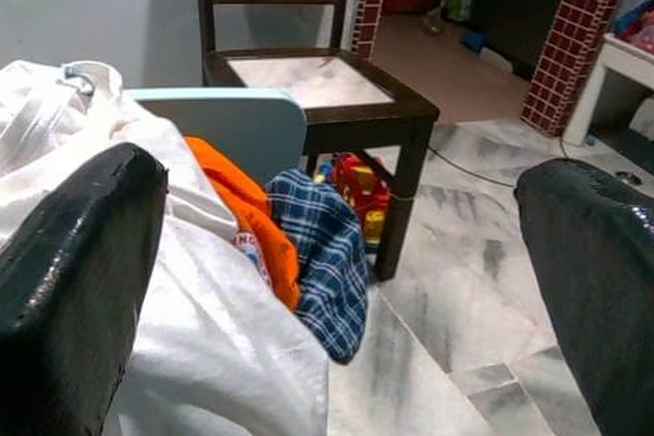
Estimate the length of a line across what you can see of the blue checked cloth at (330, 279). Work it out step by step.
Physical size ≈ 14.2 cm
Edges: (304, 175), (350, 359)
Size in the image = sqrt((350 - 304)^2 + (359 - 175)^2) = 190 px
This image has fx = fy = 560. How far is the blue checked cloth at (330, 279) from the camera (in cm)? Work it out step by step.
Depth = focal length * physical size / size in the image = 560 * 14.2 / 190 = 41.9 cm
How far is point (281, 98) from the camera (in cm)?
57.6
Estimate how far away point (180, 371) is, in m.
0.225
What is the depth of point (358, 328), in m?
0.406
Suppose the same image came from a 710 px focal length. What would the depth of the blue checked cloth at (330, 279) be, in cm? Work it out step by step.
Depth = focal length * physical size / size in the image = 710 * 14.2 / 190 = 53.1 cm
